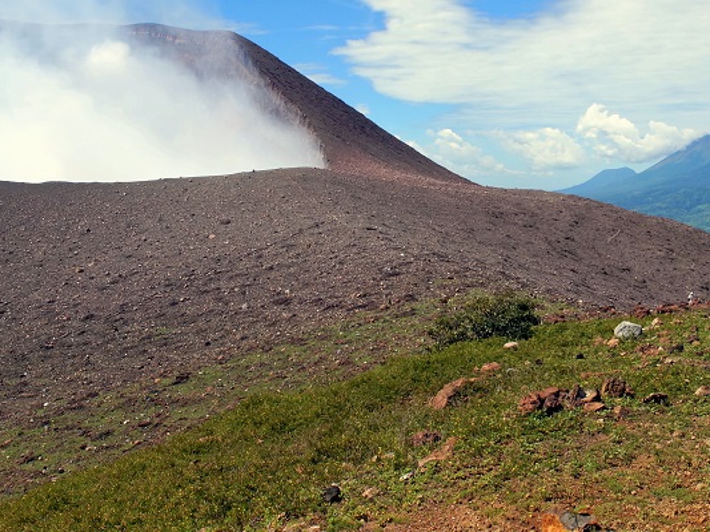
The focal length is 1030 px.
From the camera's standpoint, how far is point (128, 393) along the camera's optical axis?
17637mm

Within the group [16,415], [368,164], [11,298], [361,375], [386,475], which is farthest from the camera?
[368,164]

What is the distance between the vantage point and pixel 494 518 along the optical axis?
26.3 ft

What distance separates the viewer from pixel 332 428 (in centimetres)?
1165

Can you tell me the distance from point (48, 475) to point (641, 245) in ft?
71.6

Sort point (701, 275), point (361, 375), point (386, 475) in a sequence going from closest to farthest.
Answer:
point (386, 475) → point (361, 375) → point (701, 275)

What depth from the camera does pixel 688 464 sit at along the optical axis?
28.7ft

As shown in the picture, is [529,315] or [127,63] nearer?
[529,315]

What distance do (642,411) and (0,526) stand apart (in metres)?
6.65

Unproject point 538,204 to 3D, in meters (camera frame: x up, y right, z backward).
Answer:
(2.08, 6.09, -35.27)

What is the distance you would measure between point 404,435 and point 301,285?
12.1 metres

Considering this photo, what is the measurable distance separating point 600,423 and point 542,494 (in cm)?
174

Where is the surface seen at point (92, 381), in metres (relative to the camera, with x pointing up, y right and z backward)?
(-2.17, -4.94, -18.93)

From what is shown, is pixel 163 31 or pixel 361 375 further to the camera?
pixel 163 31

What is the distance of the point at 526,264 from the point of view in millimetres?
25668

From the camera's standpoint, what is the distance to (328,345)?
18.0 m

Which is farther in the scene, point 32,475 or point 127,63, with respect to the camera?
point 127,63

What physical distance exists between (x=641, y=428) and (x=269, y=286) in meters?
13.8

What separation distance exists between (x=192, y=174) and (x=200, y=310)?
2789 cm

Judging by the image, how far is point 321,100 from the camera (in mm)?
55828

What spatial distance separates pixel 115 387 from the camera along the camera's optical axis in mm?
18209

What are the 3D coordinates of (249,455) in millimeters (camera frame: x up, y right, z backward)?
(-2098, -1167, -11276)

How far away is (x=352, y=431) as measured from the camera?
1128 centimetres
